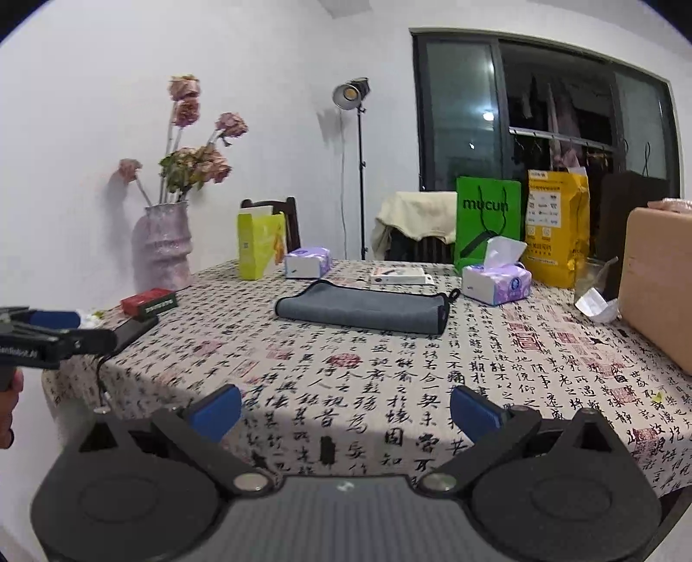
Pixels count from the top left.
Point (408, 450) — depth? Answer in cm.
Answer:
27.9 cm
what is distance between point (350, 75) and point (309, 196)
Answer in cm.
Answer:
106.0 cm
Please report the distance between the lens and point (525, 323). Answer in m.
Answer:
0.504 m
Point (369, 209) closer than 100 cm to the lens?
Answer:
no
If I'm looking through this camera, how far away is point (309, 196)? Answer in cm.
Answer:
176.0 cm
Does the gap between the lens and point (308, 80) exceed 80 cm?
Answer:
yes
